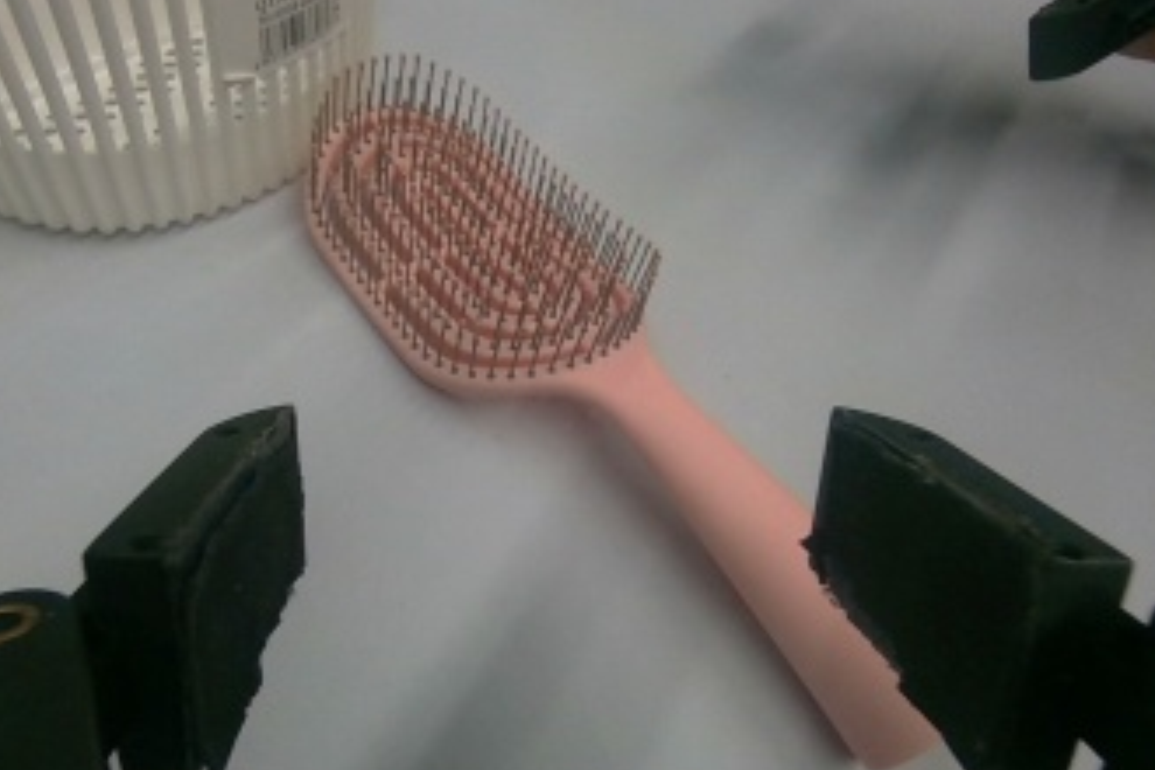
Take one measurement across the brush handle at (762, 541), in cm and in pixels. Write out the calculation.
Actual span: about 10.3 cm
Opposite edges: (620, 355), (921, 751)
Span in the image = sqrt((921 - 620)^2 + (751 - 355)^2) = 497 px
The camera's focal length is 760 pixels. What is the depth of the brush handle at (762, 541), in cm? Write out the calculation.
Distance from the camera = focal length * actual span / span in the image = 760 * 10.3 / 497 = 15.8 cm
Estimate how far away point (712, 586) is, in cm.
18.3
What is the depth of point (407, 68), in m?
0.301
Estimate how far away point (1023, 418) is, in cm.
23.1
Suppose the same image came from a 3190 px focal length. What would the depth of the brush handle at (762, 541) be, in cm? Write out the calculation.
Distance from the camera = focal length * actual span / span in the image = 3190 * 10.3 / 497 = 66.1 cm
